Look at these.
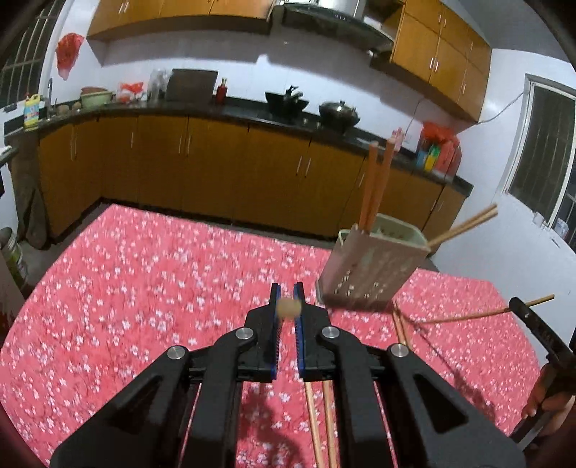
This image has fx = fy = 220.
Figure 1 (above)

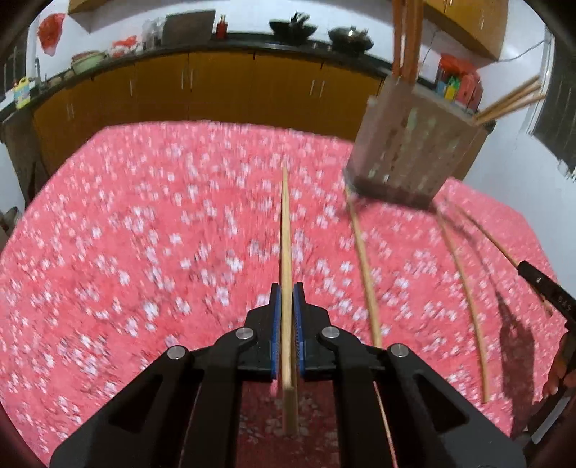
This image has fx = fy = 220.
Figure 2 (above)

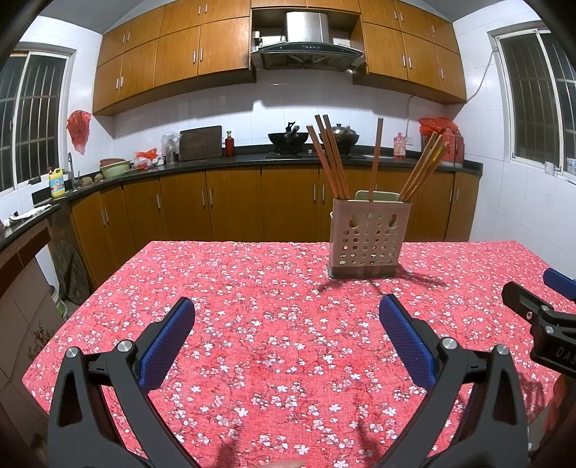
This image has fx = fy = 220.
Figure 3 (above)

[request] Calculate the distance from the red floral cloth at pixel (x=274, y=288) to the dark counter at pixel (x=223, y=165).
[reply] 120.8 centimeters
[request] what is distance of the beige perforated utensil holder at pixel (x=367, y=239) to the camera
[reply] Close to 35.2 centimeters.
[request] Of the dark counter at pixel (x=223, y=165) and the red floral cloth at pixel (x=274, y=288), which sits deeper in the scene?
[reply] The dark counter is deeper.
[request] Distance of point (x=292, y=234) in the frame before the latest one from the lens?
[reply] That's 19.4 centimeters.
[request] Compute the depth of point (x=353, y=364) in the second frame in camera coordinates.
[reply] That's 6.1 centimeters.
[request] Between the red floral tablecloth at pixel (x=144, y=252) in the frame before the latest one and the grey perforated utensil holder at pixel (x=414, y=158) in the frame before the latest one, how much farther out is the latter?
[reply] I'd say 5.5 centimeters.
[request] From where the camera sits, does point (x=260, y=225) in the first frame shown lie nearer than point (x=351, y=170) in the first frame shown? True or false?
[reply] false
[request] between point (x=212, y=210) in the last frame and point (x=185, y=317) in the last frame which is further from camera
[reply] Probably point (x=212, y=210) in the last frame.
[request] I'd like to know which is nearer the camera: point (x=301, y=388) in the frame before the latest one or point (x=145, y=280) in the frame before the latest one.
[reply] I'd say point (x=301, y=388) in the frame before the latest one.
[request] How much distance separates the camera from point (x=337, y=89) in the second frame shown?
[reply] I'd estimate 107.0 centimeters.
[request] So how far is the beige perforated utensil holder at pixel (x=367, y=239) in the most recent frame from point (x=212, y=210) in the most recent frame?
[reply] My estimate is 130.9 centimeters.
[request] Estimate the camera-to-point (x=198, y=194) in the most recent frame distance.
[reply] Roughly 143.1 centimeters from the viewpoint.
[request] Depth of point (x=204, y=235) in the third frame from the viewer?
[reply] The depth is 154.6 centimeters.
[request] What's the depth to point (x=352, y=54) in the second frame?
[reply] Approximately 106.8 centimeters.
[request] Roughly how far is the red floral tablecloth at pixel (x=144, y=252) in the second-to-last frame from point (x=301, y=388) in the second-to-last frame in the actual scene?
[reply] 15.5 centimeters
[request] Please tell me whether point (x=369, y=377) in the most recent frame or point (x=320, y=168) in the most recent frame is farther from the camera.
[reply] I think point (x=320, y=168) in the most recent frame.
